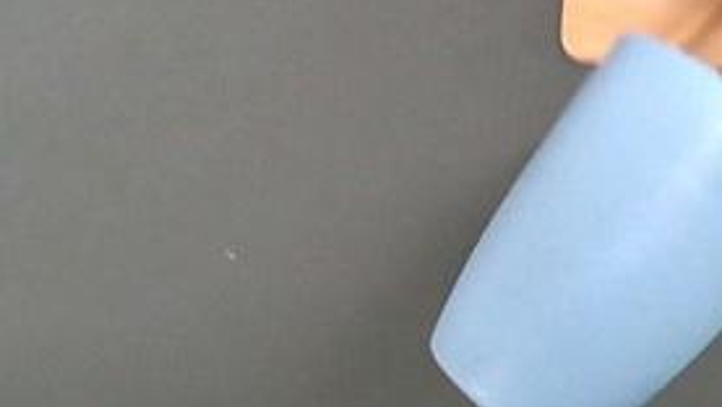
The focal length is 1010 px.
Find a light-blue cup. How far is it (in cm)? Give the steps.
Location: (663, 199)
Edges: (524, 169), (713, 337)
Size in pixels = √((713 − 524)² + (337 − 169)²) = 253 px
Physical size ≈ 6.9 cm
Depth = focal length × physical size / size in pixels = 1010 × 6.9 / 253 = 27.5 cm
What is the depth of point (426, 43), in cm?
59.4
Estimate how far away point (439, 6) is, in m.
0.585
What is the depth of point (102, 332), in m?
0.705
